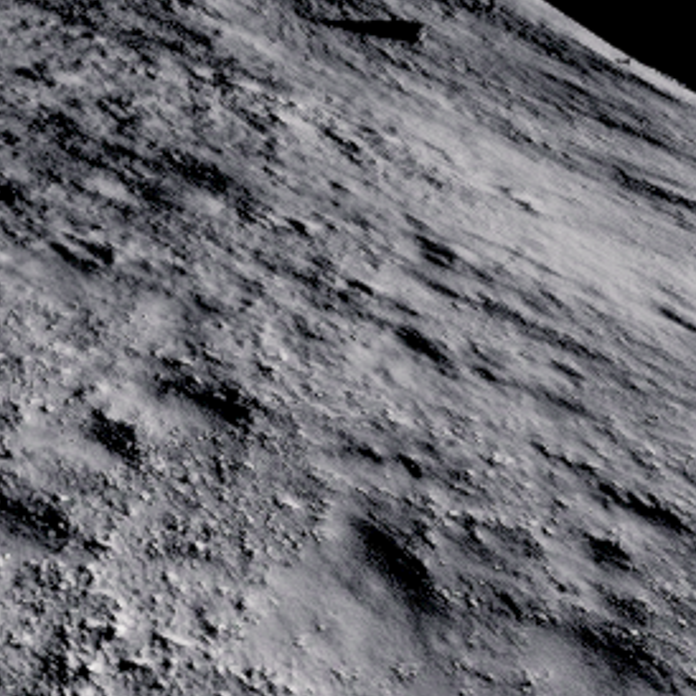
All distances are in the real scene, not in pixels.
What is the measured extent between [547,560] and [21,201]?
8.55m

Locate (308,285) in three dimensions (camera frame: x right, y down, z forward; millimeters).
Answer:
(-431, -831, 11120)

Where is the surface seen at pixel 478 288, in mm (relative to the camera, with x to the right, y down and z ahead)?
(2143, -959, 12830)

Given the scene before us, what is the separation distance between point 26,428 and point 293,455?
1958mm

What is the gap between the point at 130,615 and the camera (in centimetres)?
513

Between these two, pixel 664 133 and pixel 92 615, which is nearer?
pixel 92 615

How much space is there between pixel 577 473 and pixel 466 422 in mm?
1255

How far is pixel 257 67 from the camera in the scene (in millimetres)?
28931

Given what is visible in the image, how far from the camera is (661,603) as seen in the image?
6.11 meters

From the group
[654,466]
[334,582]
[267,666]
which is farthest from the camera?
[654,466]

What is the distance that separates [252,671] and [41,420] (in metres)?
2.89

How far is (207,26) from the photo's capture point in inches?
1293

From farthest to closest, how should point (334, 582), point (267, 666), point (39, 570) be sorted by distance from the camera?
point (334, 582)
point (39, 570)
point (267, 666)

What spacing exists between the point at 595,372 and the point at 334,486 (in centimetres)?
512

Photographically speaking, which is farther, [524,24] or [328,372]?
[524,24]

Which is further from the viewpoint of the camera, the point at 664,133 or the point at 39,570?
the point at 664,133

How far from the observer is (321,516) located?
20.9 feet

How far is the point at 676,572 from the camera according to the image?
257 inches

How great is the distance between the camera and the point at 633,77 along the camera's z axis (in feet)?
211

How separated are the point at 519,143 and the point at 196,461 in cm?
2676

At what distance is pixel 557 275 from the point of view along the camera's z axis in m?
15.0

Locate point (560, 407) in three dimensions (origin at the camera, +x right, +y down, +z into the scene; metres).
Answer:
(2.48, 0.69, 9.14)

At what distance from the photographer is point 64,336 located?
8.19m
